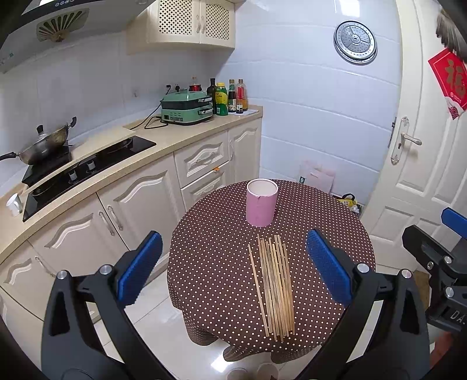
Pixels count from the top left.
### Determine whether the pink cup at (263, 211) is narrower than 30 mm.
No.

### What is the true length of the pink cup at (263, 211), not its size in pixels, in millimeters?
My estimate is 128 mm.

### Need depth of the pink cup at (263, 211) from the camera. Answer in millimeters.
About 442 mm from the camera.

